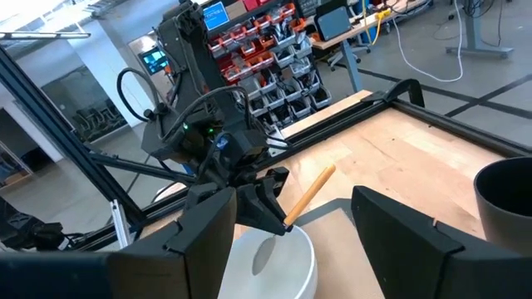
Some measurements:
If the two objects were actually the same size, which would look bigger in the image, the spoon at x=264, y=250 or the cup at x=503, y=179? The cup
Relative to the cup at x=503, y=179, is steering to the right a move toward or away from it? Toward
Suppose the picture is mirrored top-to-bottom. Is the spoon at x=264, y=250 then to the left or right of the cup at x=503, y=179? Left
Suppose we store range-from-camera for the cup at x=503, y=179 and the spoon at x=264, y=250. Which gets the maximum of the two ranges, the cup at x=503, y=179 or the spoon at x=264, y=250? The spoon
